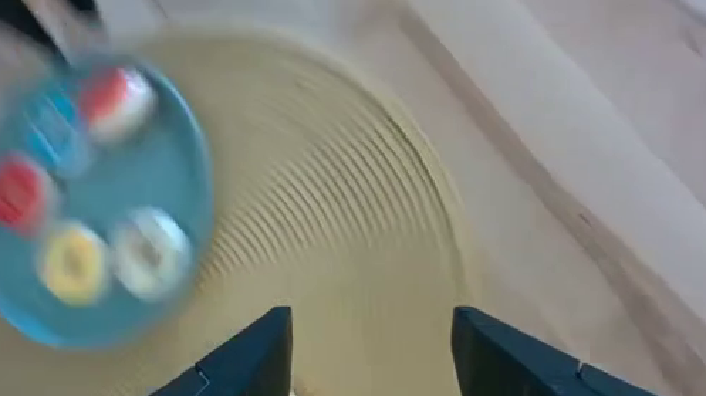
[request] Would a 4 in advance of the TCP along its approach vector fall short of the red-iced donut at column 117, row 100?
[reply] yes
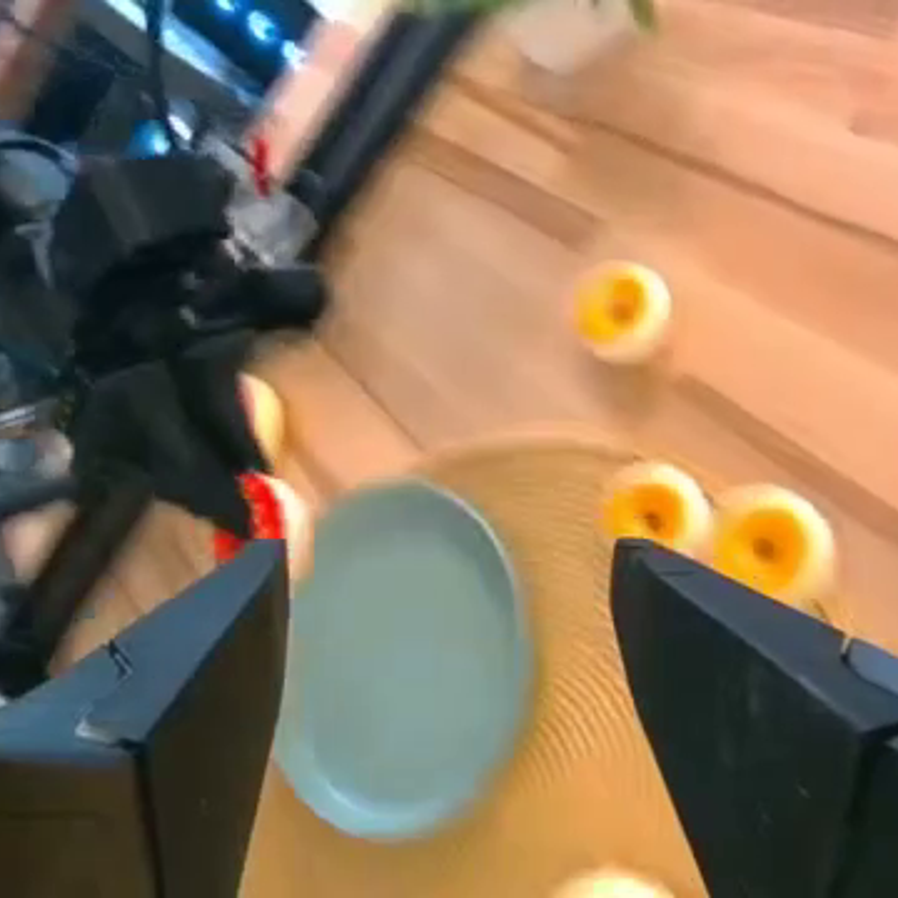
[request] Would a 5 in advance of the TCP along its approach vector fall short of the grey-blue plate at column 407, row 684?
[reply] yes
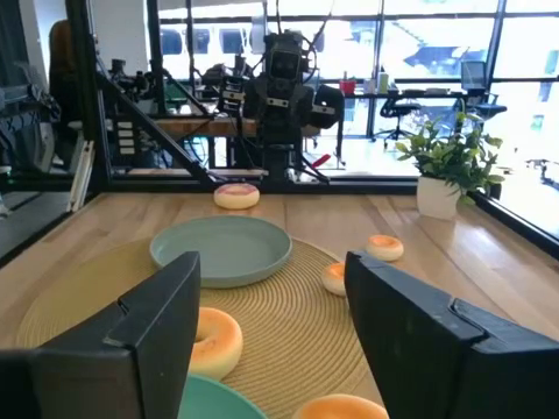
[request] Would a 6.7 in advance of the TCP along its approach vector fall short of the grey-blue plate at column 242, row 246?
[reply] yes
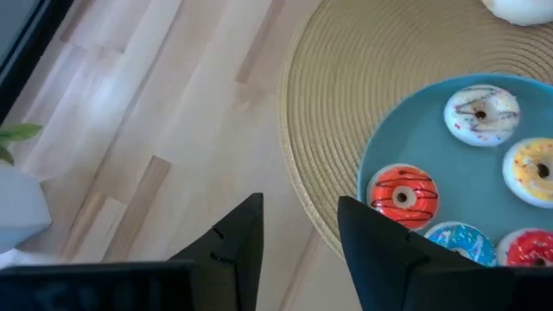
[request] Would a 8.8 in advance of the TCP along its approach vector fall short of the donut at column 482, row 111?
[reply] no
